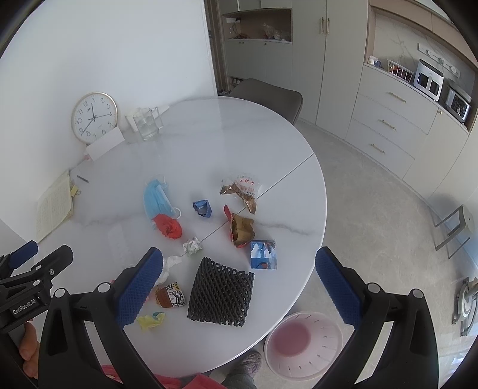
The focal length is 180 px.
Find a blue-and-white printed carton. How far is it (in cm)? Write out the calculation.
Position in the image: (263, 254)
Opposite edges: (250, 254), (276, 254)
Size in the image = 276 - 250 = 26 px
True size ≈ 5.0 cm
Depth = focal length × true size / size in the image = 180 × 5.0 / 26 = 34.6 cm
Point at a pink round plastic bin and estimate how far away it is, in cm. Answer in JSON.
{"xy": [304, 343], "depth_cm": 55.0}
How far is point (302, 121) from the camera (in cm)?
206.6
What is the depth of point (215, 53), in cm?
223.6
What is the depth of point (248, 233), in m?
0.392
